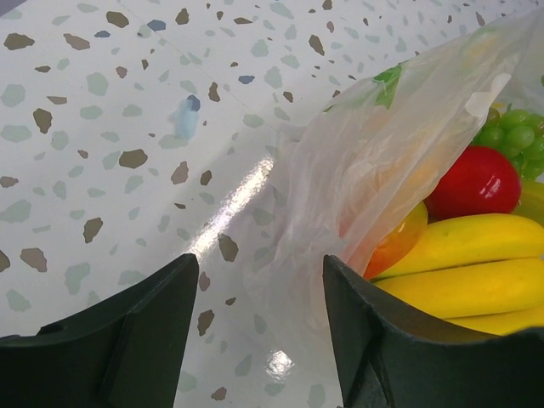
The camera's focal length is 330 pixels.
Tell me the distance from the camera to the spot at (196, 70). Approximately 296 mm
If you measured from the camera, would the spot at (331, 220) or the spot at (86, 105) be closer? The spot at (331, 220)
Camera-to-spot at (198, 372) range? Approximately 238 mm
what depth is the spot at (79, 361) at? Approximately 59 mm
